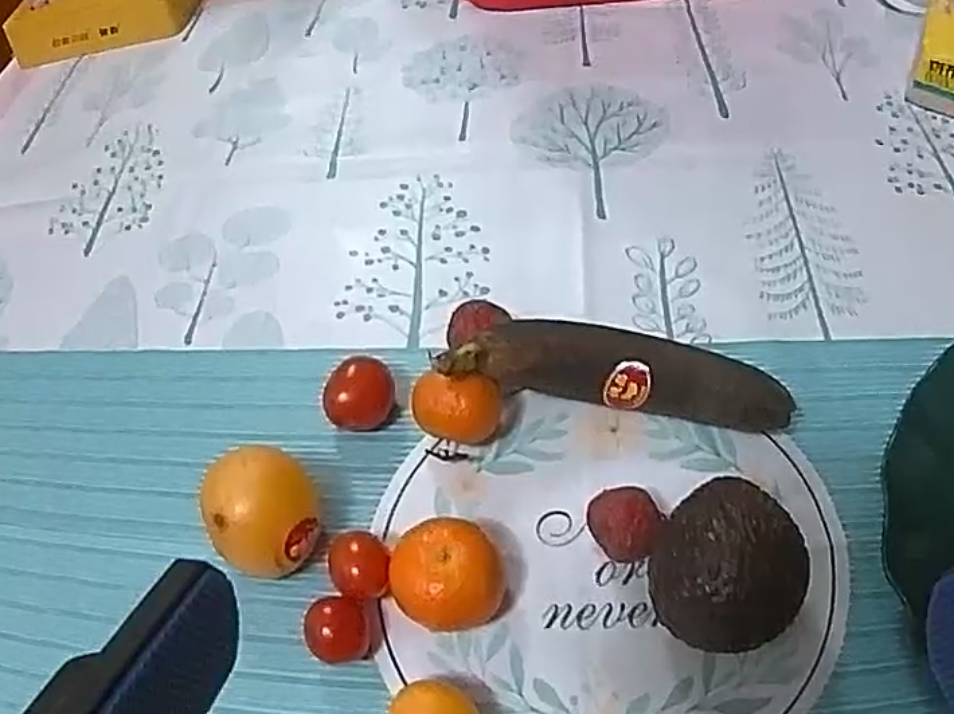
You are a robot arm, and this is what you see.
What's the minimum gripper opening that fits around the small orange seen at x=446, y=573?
Probably around 43 mm.
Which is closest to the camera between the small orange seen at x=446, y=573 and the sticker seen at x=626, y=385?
The small orange.
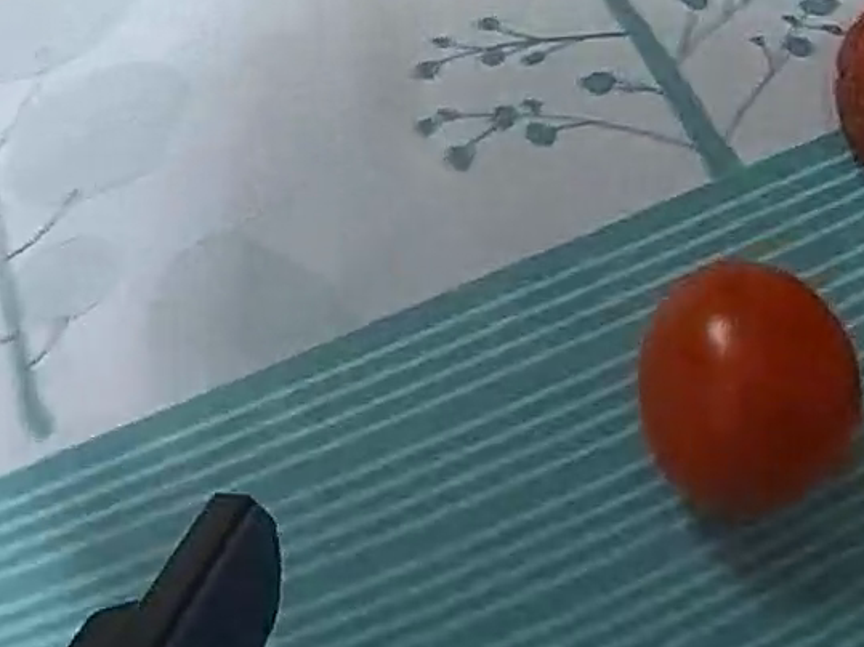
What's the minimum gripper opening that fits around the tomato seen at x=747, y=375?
Probably around 32 mm.
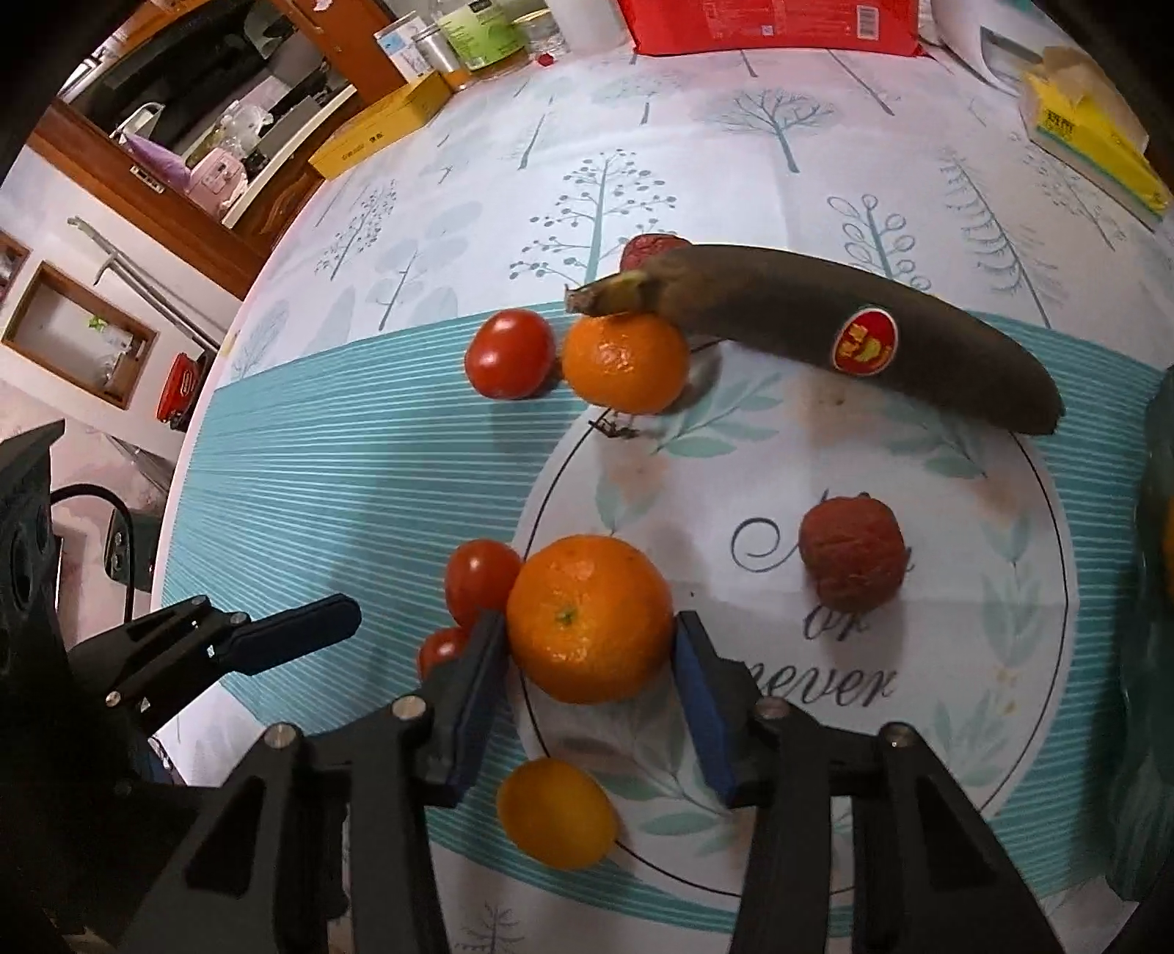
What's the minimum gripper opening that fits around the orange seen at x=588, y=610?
Probably around 42 mm.
